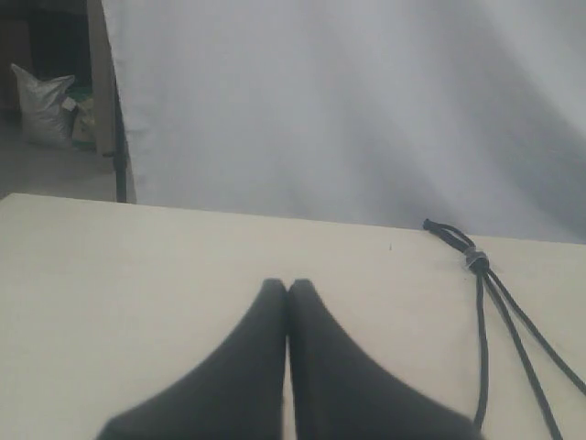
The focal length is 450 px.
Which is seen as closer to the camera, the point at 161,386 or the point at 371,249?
the point at 161,386

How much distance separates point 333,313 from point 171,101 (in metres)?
0.461

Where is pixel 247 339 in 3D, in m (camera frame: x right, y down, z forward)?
(-0.008, 0.026, 0.085)

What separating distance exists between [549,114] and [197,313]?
0.644 meters

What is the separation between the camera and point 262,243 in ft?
2.185

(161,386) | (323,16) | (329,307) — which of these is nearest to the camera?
(161,386)

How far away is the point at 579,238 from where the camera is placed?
2.716ft

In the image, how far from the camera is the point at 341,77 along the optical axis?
2.459ft

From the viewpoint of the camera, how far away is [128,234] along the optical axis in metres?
0.665

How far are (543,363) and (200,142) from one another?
0.590 meters

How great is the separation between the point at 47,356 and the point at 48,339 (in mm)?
25

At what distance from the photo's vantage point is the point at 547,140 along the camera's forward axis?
774mm

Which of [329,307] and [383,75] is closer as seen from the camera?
[329,307]

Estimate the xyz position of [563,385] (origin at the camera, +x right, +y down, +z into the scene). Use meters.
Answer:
(0.257, 0.175, 0.429)

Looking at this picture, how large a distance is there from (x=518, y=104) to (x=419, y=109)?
16.1 cm

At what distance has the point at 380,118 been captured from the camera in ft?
2.537

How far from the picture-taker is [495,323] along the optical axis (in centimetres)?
52.2

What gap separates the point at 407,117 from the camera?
2.533 ft

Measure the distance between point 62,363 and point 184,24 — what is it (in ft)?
1.733

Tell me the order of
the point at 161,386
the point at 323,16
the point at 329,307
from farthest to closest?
the point at 323,16, the point at 329,307, the point at 161,386

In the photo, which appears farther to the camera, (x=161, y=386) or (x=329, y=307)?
(x=329, y=307)

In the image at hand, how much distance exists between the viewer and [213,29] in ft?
2.375

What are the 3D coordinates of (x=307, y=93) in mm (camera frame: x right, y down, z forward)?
(27, -180, 759)
